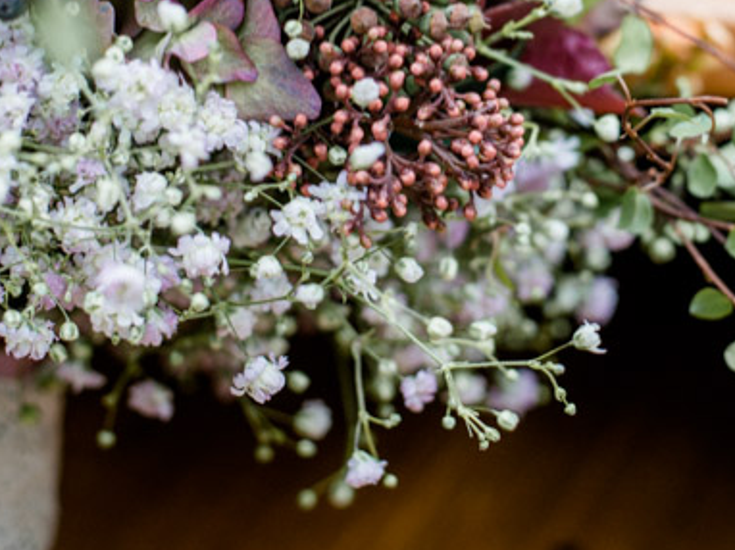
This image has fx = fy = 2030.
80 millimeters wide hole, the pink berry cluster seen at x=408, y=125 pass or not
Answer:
Yes
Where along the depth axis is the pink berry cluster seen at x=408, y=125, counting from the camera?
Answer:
Approx. 390 millimeters
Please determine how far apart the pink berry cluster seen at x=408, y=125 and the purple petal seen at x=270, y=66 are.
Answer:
Approx. 29 millimeters
